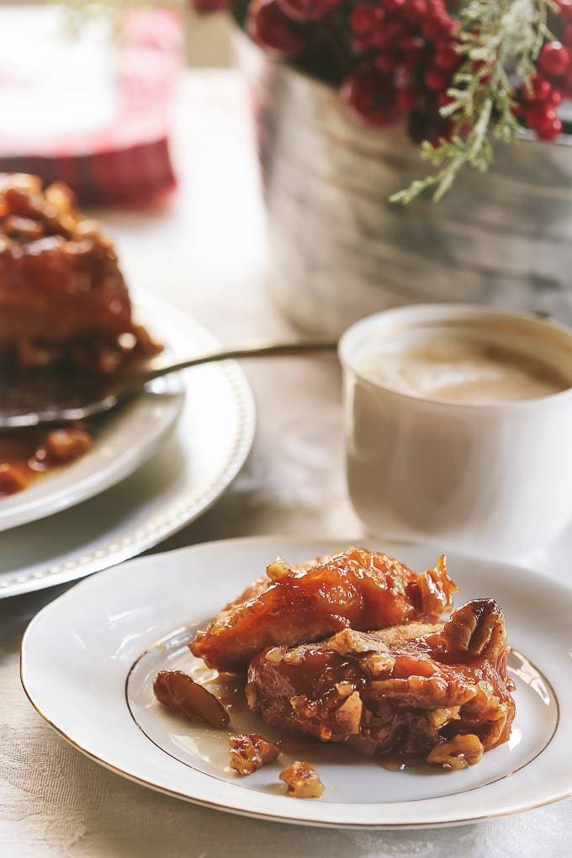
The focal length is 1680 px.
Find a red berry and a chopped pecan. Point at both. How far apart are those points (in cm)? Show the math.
Red berry: pixel (371, 97), depth ≈ 69.7 cm
Chopped pecan: pixel (425, 691), depth ≈ 48.3 cm
Offset in the image plane ≈ 21.3 cm
Depth offset = 69.7 − 48.3 = 21.4 cm
Straight-line distance = √(offset in the image plane² + depth offset²) = √(21.3² + 21.4²) = 30.2 cm
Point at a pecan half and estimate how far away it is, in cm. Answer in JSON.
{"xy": [189, 698], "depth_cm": 50.8}
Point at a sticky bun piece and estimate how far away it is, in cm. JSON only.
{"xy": [320, 605], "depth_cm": 50.4}
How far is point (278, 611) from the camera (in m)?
0.51
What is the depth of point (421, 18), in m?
0.65
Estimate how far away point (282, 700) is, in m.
0.50
